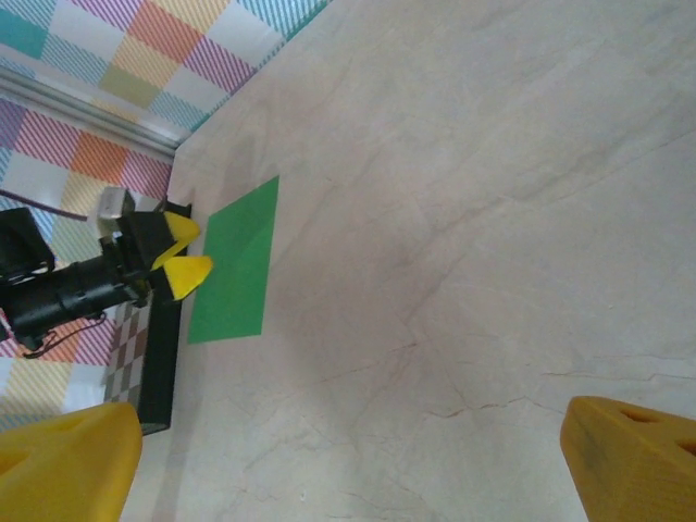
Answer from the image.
- How far apart, point to point, are the point at (263, 432) and the point at (465, 244), in cm? A rough figure will do.
- 26 cm.
- Where along the depth axis is the point at (518, 49), counting from the camera, in cm? A rough figure will do.
- 29 cm.
- Let me know the depth of the point at (443, 122). Answer in cm. A rough figure will do.
- 33 cm.
- Could you estimate how far the point at (369, 415) is from the camera, in cm? A rough figure will do.
- 31 cm.
- Is it the case that the point at (266, 34) is closer to the camera than the point at (418, 166)?
- No.
